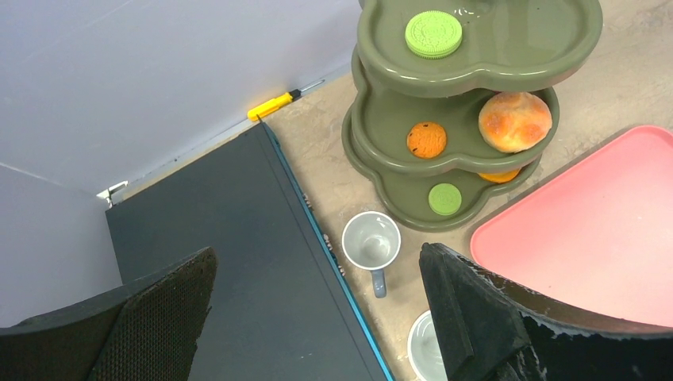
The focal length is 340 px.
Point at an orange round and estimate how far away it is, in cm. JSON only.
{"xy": [426, 138], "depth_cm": 36.2}
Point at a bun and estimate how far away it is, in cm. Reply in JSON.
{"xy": [515, 115], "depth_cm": 32.5}
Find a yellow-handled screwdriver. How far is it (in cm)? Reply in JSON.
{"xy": [278, 102], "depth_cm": 58.6}
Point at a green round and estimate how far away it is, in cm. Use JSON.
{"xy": [433, 33], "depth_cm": 26.6}
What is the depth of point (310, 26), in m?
0.508
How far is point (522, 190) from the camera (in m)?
0.468
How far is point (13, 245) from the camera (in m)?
0.431
